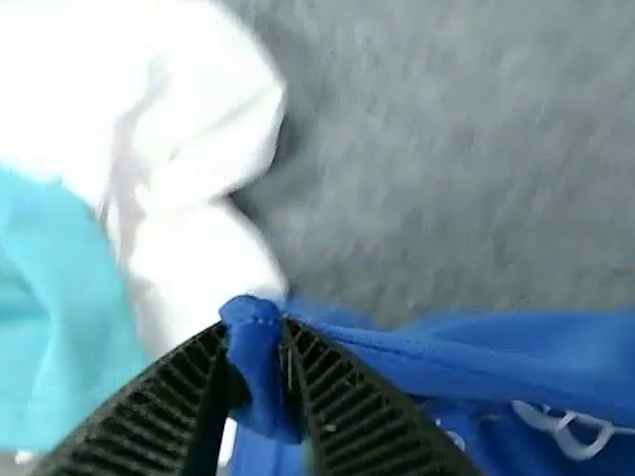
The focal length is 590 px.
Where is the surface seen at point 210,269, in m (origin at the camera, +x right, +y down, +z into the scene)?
(-0.049, 0.014, 0.268)

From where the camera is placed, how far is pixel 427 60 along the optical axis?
283 millimetres

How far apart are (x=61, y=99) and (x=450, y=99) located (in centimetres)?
18.1

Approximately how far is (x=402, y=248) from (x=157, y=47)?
0.146 m

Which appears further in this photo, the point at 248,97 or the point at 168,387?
the point at 248,97

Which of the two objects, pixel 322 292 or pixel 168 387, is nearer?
pixel 168 387

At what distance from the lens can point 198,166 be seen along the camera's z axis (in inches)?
10.53

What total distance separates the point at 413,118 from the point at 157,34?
0.125 meters

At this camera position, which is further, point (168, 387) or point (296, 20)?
point (296, 20)

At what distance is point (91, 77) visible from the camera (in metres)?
0.268

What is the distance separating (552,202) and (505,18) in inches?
3.51

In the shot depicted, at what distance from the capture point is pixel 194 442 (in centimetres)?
9.3

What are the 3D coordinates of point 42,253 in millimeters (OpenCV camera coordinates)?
(-119, 7, 251)

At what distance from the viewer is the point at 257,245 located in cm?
27.0

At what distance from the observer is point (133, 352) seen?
0.830ft

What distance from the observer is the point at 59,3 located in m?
0.276

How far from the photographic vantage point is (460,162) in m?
0.280

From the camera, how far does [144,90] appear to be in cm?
26.5

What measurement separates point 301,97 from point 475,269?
11.4 cm

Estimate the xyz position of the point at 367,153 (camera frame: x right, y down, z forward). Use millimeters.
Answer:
(23, -40, 280)

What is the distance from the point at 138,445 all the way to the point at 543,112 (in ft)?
0.818
